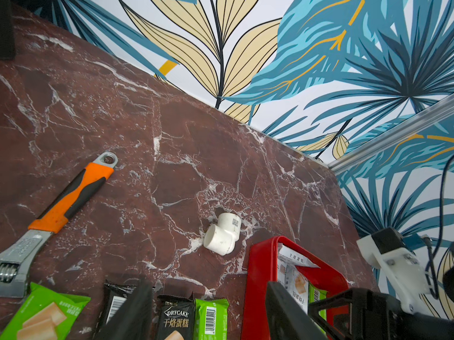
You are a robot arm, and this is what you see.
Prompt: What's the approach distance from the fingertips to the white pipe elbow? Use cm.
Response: about 16.1 cm

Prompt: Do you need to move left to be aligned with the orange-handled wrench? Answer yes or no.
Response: yes

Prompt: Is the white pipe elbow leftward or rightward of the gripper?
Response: right

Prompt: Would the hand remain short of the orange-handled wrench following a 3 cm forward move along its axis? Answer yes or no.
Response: yes

